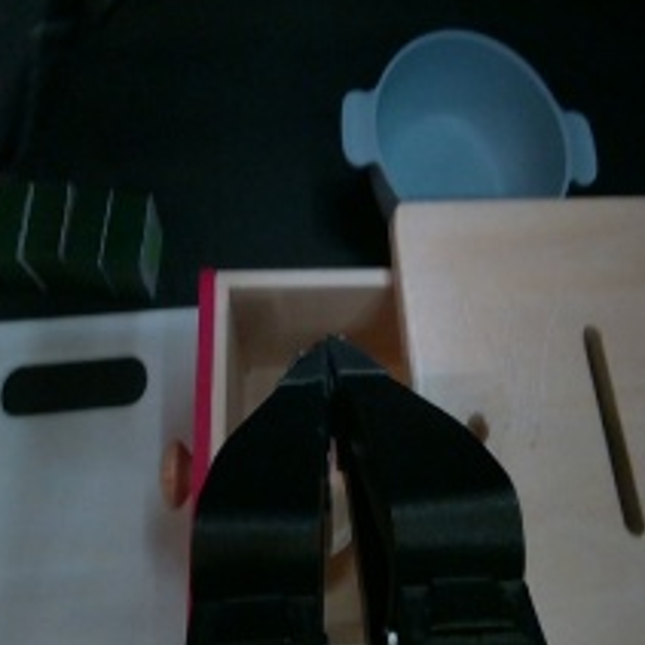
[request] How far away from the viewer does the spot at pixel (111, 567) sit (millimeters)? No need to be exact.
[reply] 268 mm
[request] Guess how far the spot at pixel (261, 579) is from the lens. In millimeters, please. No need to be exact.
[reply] 71 mm
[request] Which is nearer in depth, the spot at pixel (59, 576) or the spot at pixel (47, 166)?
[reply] the spot at pixel (59, 576)
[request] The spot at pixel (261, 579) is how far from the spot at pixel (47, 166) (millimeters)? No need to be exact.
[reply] 337 mm
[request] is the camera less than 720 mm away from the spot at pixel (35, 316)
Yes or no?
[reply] yes
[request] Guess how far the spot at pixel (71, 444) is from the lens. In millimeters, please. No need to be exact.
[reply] 285 mm
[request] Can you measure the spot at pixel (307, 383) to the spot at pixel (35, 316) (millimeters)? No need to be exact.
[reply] 270 mm
